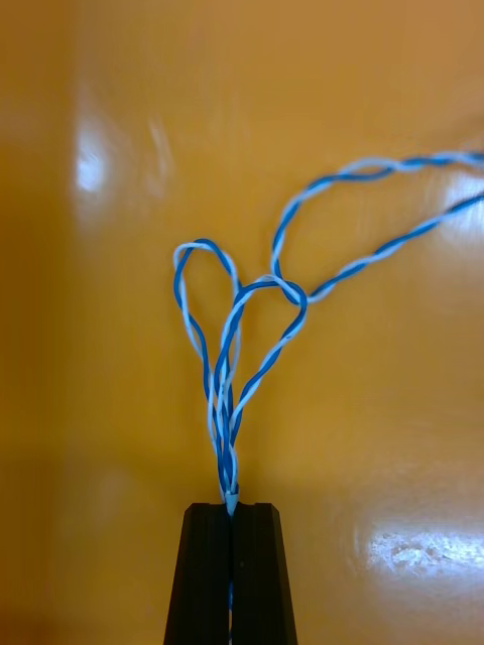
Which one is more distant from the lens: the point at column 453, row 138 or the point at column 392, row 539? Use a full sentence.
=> Of the point at column 453, row 138 and the point at column 392, row 539, the one with the larger depth is the point at column 392, row 539.
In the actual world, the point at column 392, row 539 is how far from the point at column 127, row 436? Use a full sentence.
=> The point at column 127, row 436 lies at a distance from the point at column 392, row 539 of about 82 millimeters.
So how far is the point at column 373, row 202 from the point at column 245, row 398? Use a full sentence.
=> The distance from the point at column 373, row 202 to the point at column 245, row 398 is 58 millimeters.
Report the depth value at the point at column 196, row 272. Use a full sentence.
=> From the viewpoint of this photo, the point at column 196, row 272 is 98 millimeters away.
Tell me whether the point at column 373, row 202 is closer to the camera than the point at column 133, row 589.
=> Yes.
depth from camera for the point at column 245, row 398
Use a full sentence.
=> The point at column 245, row 398 has a depth from the camera of 104 millimeters.
